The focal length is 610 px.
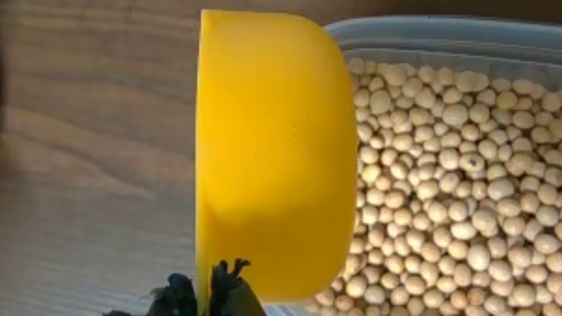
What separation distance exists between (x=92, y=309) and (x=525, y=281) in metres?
0.186

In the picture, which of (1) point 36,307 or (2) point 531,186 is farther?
(1) point 36,307

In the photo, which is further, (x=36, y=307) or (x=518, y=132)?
(x=36, y=307)

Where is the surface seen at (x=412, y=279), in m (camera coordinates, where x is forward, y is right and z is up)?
(0.217, 0.043, -0.041)

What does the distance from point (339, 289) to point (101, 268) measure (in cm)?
12.6

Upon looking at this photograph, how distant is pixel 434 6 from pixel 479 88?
0.227 ft

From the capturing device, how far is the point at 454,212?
0.215m

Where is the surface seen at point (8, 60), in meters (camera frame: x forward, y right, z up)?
(0.300, -0.144, 0.051)

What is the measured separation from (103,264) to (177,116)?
3.15 inches

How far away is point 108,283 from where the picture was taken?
28.3cm

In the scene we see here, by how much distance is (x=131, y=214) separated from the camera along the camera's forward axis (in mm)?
285

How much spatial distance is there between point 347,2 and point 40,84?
0.519 ft

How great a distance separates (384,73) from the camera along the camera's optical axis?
0.218 metres

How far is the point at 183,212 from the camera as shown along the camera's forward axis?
28.3 centimetres

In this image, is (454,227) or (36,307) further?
(36,307)

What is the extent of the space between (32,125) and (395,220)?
0.186 m

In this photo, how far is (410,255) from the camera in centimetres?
21.8

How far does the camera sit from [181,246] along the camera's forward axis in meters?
0.281

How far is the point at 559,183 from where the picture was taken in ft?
0.695

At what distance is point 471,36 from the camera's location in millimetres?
207

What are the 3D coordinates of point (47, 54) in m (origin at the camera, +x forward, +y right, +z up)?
(0.298, -0.121, 0.053)
